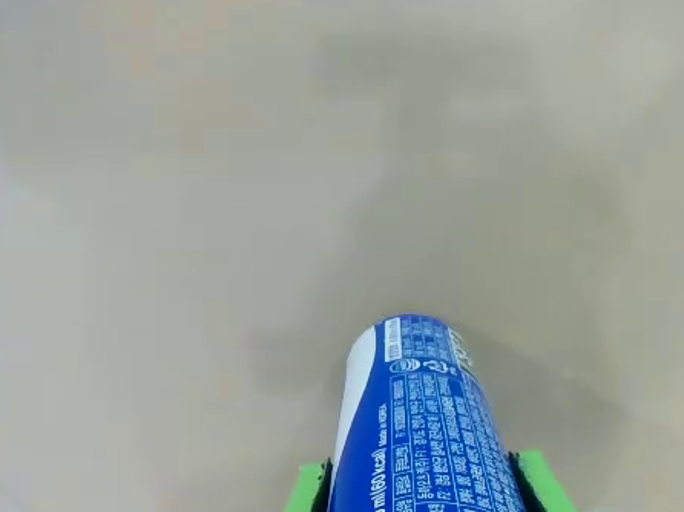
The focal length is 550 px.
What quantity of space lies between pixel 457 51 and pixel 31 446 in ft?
0.926

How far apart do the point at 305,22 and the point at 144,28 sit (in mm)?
70

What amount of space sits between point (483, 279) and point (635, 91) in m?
0.102

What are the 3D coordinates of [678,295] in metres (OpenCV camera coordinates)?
(0.145, 0.014, 0.209)

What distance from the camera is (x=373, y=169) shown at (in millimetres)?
216

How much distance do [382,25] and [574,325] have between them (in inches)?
5.74

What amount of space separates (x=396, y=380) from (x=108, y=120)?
166mm

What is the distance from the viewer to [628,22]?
0.637ft

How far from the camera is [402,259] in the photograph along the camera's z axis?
0.220 metres

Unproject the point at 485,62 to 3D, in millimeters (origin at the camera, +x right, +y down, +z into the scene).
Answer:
(54, -77, 204)

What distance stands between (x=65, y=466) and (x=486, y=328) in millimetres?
226

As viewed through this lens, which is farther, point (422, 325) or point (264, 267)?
point (264, 267)

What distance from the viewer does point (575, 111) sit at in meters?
0.203

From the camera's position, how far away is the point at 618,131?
0.663 ft

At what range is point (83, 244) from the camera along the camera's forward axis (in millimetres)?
233

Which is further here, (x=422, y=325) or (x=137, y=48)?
(x=137, y=48)

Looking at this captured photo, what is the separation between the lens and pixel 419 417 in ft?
0.440

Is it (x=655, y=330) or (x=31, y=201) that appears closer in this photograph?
(x=655, y=330)

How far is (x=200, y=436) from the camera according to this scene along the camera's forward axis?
243 mm

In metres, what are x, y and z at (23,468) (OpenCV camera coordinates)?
(-0.182, 0.110, 0.259)

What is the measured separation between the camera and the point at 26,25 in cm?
22.0
